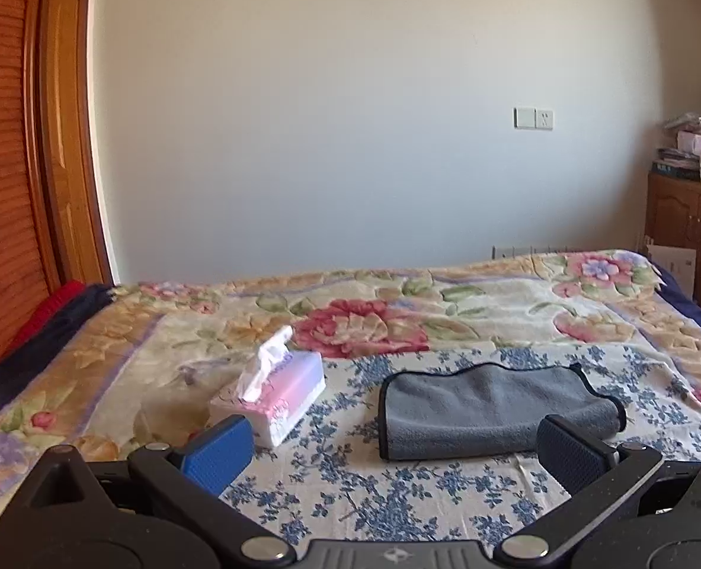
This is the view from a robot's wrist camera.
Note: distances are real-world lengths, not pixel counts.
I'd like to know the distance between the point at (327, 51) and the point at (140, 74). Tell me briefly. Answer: It comes to 83.3 cm.
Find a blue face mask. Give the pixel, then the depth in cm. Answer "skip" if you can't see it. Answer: skip
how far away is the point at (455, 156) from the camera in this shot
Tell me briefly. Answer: Close to 171.3 cm.
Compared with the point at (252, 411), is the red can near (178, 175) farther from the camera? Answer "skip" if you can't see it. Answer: skip
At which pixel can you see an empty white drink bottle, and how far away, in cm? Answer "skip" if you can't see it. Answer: skip
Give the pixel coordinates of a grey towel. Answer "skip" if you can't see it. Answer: (489, 410)
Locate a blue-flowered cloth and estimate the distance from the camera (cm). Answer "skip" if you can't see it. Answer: (393, 492), 41.1 cm
